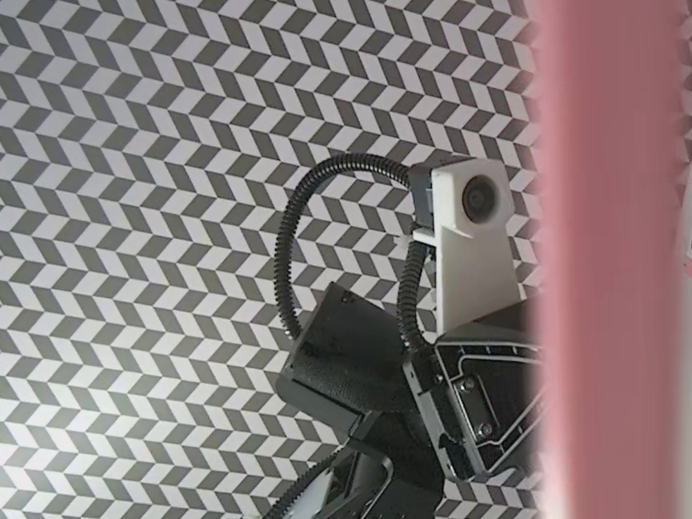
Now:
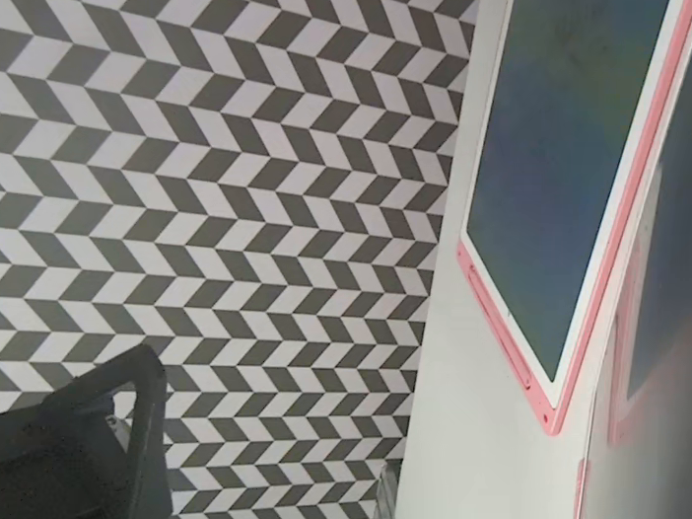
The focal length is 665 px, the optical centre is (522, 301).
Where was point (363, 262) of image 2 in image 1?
hidden
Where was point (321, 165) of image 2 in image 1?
hidden
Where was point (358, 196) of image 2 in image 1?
hidden
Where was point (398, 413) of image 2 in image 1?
hidden
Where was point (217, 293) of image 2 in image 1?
hidden
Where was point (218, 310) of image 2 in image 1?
hidden
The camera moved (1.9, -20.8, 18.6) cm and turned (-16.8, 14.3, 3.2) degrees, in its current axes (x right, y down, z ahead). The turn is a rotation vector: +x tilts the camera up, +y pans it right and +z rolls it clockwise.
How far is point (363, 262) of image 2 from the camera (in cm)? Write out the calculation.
Same point in image 1: hidden, so can't triangulate
Estimated depth ≈ 61.4 cm
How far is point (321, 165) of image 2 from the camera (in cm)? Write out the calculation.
Same point in image 1: hidden, so can't triangulate
Estimated depth ≈ 55.6 cm
